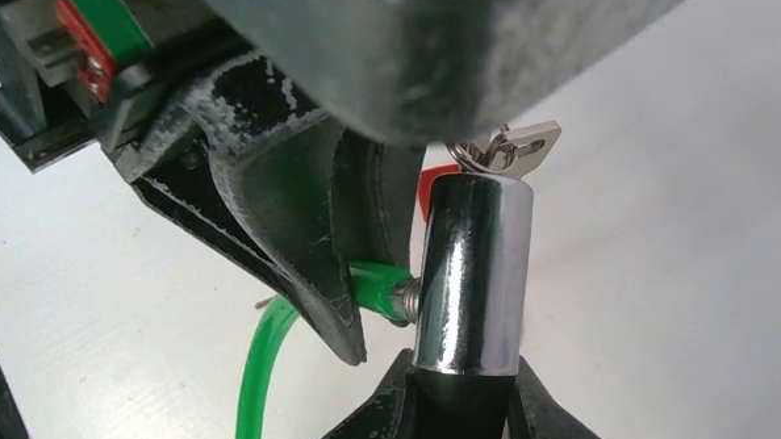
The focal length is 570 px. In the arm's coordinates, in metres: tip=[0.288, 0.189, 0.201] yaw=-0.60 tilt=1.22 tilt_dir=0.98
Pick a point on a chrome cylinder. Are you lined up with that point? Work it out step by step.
Chrome cylinder: pixel (480, 218)
Spot straight below the gripper: (465, 365)
Gap right in the picture ≈ 0.005 m
Gap up in the picture ≈ 0.021 m
Picture right, in the arm's axes = (cos(yaw), sin(yaw)) = (cos(-0.60), sin(-0.60)) = (0.825, -0.565)
Picture up, in the arm's axes = (-sin(yaw), cos(yaw)) = (0.565, 0.825)
Move = gap right · picture right + gap up · picture up = 0.005 · (0.825, -0.565) + 0.021 · (0.565, 0.825) = (0.016, 0.015) m
New position = tip + move = (0.288, 0.189) + (0.016, 0.015) = (0.304, 0.204) m
Distance to move = √(0.016² + 0.015²) = 0.022 m
Lined up (within 0.02 m)? 0.022 ≥ 0.02, so no
